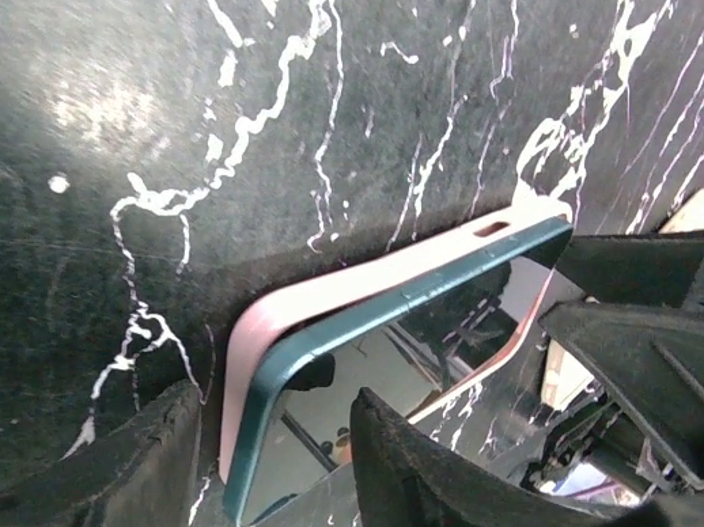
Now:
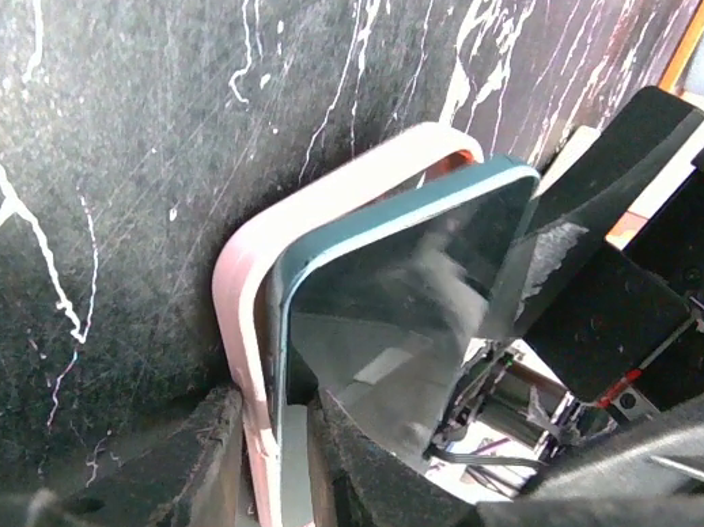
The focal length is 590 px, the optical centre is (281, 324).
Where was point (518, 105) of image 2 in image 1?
[602, 192]
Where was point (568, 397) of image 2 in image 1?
hidden
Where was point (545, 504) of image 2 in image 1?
on the gripper
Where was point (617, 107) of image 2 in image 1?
out of view
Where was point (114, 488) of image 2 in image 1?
on the gripper
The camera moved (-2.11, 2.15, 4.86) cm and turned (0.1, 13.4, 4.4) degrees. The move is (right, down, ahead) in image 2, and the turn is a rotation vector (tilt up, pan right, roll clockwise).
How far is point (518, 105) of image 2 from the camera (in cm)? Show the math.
In image 1: (602, 192)
Lens distortion: small
With the camera's turn undone = (602, 192) rotated by (-0.1, -13.4, -4.4) degrees = (431, 188)
Parallax in x = 431 − 518 = -87 px
Pixels from centre = 431 − 281 = 150 px
Depth = (focal length × move right − pixels from centre × move ahead) / parallax = (590 × (-2.11) − 150 × 4.86) / (-87) = (-1244.9 − 729) / (-87) = -1973.9 / (-87) = 22.7 cm
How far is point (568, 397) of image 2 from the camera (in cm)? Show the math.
In image 1: hidden, so can't triangulate
Depth by eye ≈ 46.7 cm
